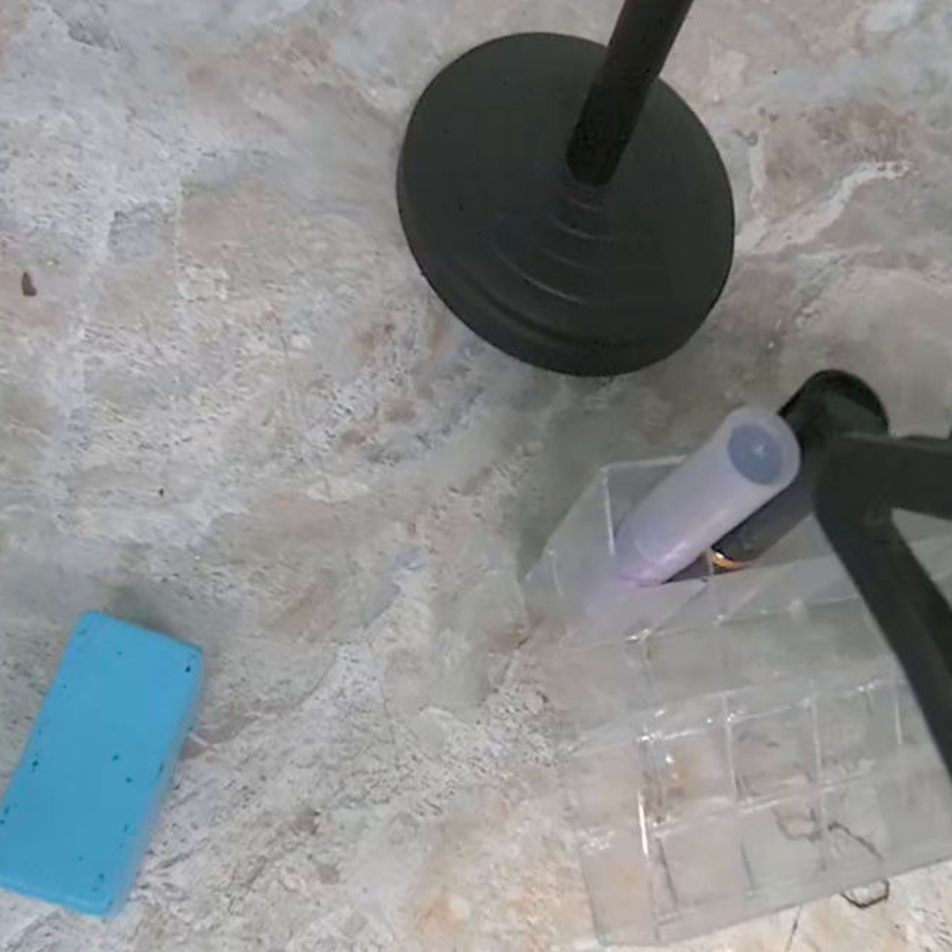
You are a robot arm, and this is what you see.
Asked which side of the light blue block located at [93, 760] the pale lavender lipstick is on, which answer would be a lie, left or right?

left

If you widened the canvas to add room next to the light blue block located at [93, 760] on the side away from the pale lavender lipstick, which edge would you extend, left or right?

left

